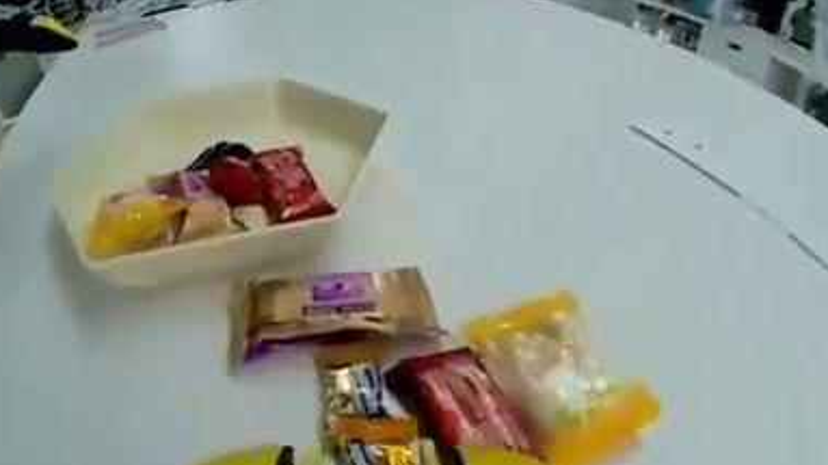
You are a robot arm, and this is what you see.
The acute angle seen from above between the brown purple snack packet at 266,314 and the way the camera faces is 80 deg.
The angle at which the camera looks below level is 37 deg.
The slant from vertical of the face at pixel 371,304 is 78 deg.
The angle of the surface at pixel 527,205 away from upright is 90 deg.
